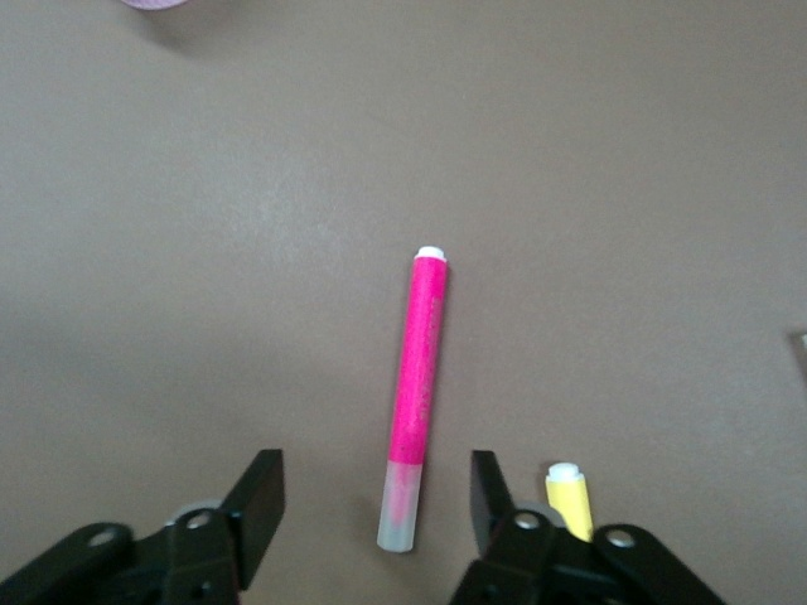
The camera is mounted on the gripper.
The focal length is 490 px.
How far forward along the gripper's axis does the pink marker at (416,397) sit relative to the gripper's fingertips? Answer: ~5.0 cm
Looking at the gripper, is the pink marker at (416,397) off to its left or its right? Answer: Right
